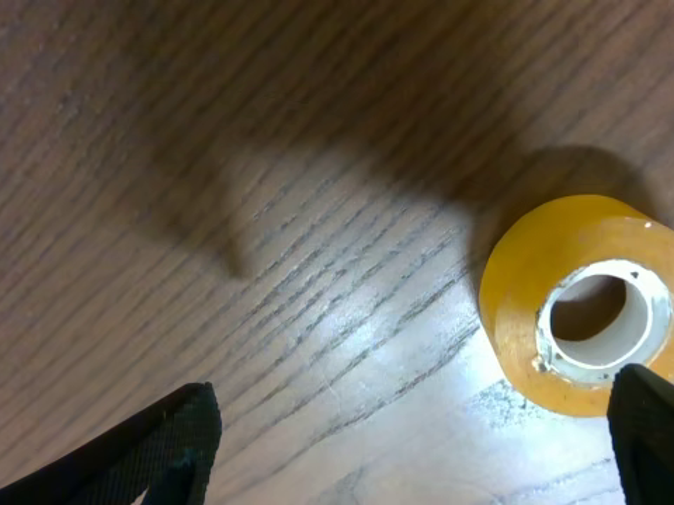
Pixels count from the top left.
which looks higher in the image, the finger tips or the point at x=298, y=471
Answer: the finger tips
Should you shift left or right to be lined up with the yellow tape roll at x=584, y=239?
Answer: right
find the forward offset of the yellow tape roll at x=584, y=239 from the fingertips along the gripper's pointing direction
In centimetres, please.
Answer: approximately 2.2 cm
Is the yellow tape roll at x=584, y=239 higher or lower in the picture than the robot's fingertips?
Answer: higher
